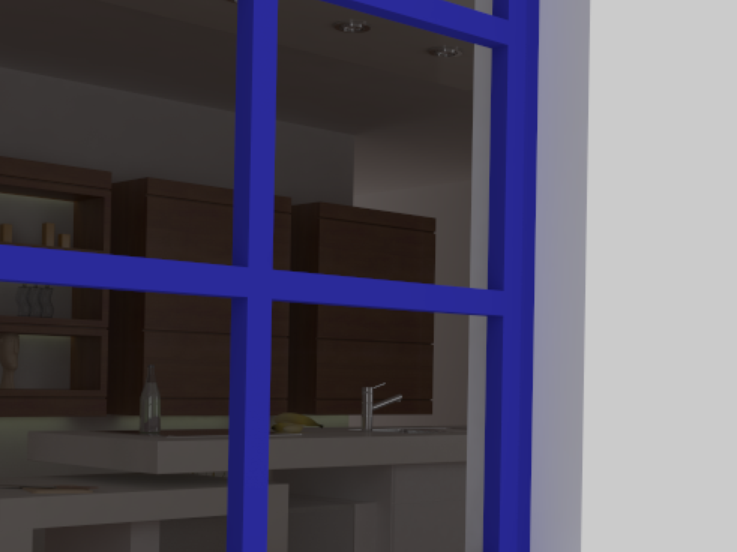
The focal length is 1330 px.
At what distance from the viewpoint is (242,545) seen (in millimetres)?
1370

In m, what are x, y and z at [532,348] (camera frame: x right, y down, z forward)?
(0.21, 0.09, 1.67)

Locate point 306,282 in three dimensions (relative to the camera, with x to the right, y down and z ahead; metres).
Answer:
(-0.07, 0.01, 1.44)

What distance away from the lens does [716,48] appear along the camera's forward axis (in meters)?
1.82

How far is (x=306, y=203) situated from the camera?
26.2 feet

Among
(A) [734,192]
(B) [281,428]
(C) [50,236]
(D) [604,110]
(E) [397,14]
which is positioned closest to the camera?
(E) [397,14]

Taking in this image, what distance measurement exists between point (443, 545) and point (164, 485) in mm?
1131

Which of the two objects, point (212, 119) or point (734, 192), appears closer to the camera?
point (734, 192)

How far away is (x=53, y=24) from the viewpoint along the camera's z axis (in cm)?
595

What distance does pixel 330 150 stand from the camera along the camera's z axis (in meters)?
8.13

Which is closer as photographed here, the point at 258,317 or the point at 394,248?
the point at 258,317

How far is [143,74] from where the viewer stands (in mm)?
6824

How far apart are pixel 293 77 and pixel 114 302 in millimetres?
1487

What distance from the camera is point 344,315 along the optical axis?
25.1 feet

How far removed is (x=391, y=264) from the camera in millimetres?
7901

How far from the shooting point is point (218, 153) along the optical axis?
7.60 m

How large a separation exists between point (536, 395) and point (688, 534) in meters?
0.30

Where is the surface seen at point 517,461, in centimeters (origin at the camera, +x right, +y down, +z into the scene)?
(19, 23, 165)

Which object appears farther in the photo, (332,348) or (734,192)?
(332,348)

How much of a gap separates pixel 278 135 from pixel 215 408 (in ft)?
5.71

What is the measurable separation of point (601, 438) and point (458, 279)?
27.2 feet

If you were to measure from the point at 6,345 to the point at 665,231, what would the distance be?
5.17m

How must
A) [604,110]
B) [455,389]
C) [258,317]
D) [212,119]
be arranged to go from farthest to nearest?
[455,389], [212,119], [604,110], [258,317]
